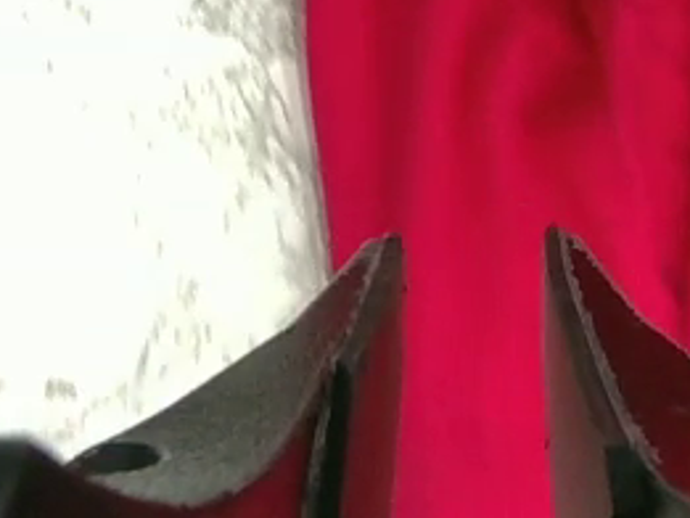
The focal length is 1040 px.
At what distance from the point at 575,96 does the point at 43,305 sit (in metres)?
0.144

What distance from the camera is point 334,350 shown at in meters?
0.100

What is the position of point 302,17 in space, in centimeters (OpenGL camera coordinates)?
(-1.0, 5.9, -25.1)

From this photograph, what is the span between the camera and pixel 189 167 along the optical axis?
26.4 centimetres

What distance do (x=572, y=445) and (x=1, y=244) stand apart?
0.656 feet

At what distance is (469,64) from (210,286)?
88 mm

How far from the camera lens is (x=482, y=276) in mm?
281

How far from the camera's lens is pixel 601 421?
0.266 feet

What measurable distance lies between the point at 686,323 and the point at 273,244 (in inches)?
4.77

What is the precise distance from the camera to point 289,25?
0.252 meters

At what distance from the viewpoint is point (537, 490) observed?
31.4 cm

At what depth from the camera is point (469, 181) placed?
0.883ft

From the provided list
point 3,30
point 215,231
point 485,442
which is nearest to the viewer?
point 3,30

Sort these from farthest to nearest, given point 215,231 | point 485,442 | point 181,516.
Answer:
point 485,442 > point 215,231 > point 181,516

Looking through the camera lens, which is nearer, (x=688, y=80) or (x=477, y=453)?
(x=688, y=80)

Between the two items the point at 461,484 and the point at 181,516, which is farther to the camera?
the point at 461,484

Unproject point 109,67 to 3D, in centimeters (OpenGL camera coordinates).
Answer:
(-5.5, 4.6, -25.1)

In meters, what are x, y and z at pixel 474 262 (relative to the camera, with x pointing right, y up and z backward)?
(0.035, -0.001, -0.279)

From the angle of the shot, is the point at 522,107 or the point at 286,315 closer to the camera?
the point at 522,107

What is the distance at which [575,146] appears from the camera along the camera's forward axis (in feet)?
0.879

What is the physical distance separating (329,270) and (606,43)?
9.4cm

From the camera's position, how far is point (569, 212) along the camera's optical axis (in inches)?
10.87

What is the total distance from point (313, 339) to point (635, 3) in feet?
0.592
